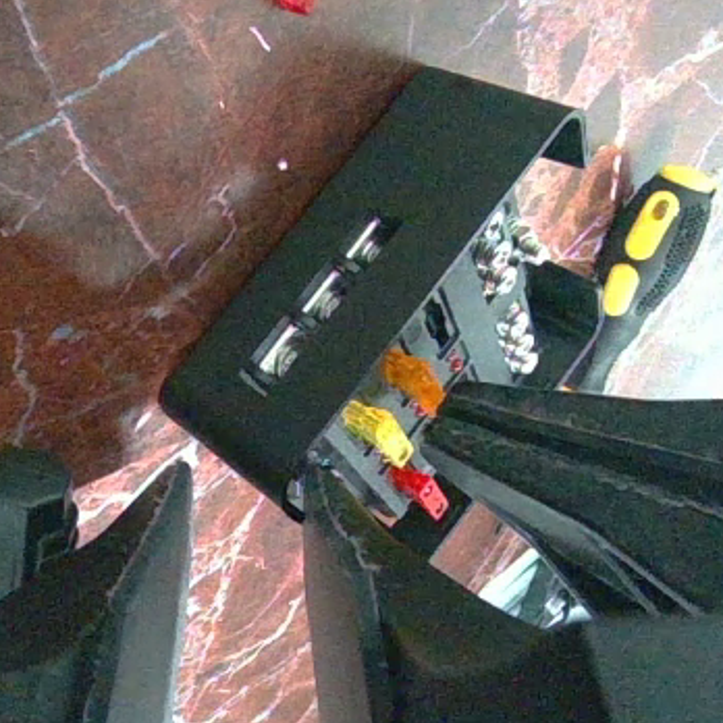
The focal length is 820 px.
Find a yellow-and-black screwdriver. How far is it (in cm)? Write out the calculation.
Pixel: (655, 233)
Edge pixels: (598, 260), (665, 294)
Size in the image = √((665 - 598)² + (294 - 260)²) = 75 px
True size ≈ 2.4 cm
Distance = focal length · true size / size in the image = 820 · 2.4 / 75 = 26.2 cm
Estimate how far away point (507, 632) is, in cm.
7.3
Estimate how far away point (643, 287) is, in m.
0.264
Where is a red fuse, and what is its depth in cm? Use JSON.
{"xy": [420, 487], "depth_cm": 18.4}
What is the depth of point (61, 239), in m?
0.119
